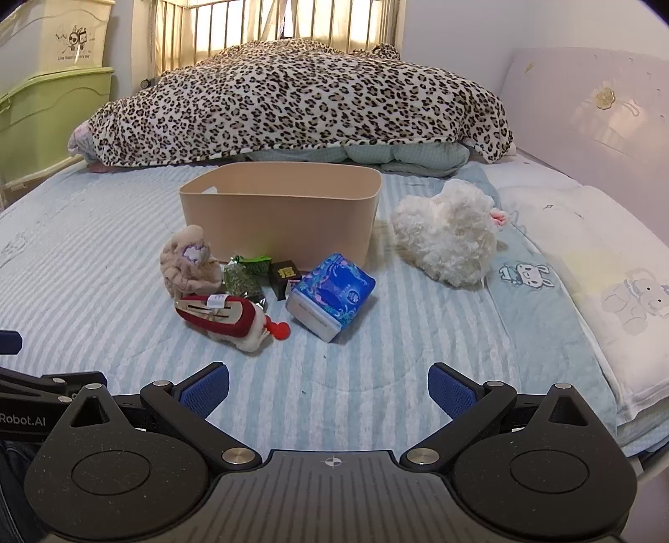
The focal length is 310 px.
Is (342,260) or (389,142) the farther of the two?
(389,142)

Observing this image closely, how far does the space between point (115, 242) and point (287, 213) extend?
1.214 feet

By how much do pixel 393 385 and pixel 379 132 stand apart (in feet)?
2.42

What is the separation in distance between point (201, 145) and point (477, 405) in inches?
38.97

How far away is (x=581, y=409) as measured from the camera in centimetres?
6.4

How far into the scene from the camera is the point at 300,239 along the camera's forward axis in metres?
0.40

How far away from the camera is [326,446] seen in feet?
0.83

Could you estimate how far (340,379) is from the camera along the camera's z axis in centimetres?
30.7

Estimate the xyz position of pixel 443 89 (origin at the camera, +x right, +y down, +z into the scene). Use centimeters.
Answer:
(31.2, -58.0, 71.3)

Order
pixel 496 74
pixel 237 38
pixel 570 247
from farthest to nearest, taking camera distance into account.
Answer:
pixel 237 38, pixel 496 74, pixel 570 247

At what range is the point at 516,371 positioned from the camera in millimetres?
311

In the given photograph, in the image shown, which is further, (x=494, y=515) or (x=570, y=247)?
(x=570, y=247)

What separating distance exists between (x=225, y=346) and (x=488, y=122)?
93.3 centimetres

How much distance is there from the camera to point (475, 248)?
1.278ft

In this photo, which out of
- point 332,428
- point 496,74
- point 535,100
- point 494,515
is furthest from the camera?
point 496,74

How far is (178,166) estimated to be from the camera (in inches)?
33.32

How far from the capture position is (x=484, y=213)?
1.233 feet

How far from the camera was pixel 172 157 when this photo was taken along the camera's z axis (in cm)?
83.8

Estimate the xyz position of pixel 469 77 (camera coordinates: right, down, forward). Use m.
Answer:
(0.679, -1.081, 1.176)

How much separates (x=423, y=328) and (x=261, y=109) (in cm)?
75.7

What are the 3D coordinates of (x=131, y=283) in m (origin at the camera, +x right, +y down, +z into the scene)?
(-0.301, -0.014, 0.397)

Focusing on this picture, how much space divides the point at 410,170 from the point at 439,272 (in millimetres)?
611

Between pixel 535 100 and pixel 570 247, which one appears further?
pixel 535 100
